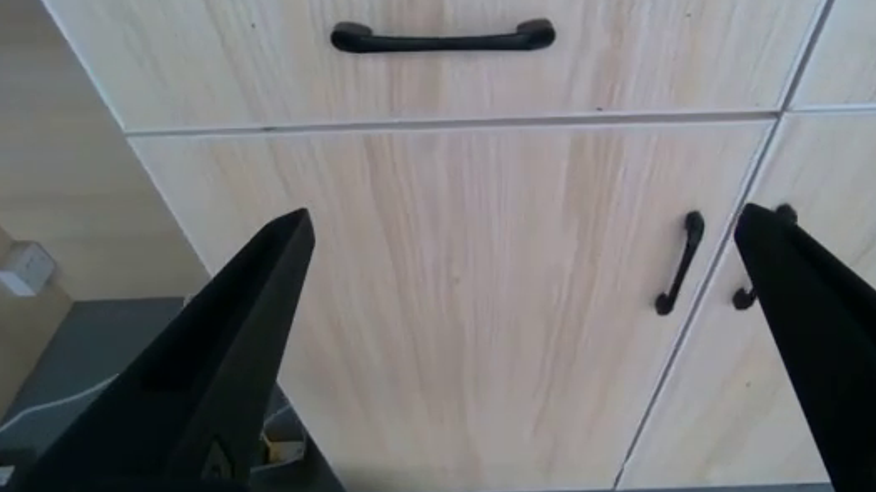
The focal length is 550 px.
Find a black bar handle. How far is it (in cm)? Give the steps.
Position in the image: (354, 39)
Edge pixels: (331, 38), (554, 34)
Size in pixels = √((554 − 331)² + (38 − 34)²) = 223 px
Physical size ≈ 13.7 cm
Distance from the camera = focal length × physical size / size in pixels = 550 × 13.7 / 223 = 33.8 cm
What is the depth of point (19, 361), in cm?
112.5
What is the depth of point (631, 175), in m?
0.456
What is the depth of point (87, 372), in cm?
111.2
